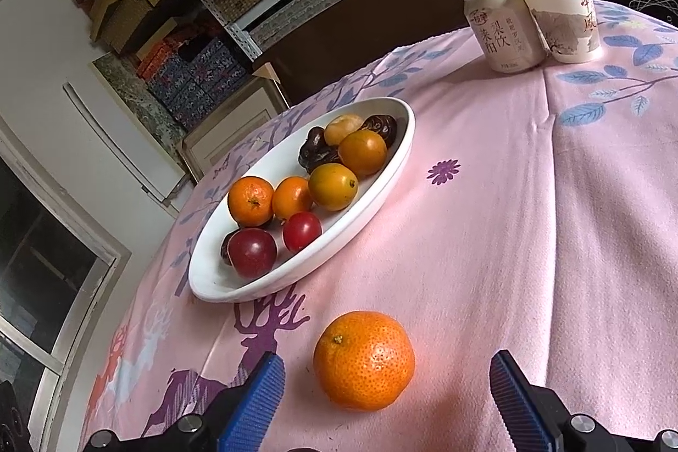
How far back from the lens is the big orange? Depth: 13.2 cm.
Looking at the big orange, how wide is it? Close to 4.3 cm.
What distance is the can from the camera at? Its depth is about 24.4 cm.
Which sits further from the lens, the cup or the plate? That's the plate.
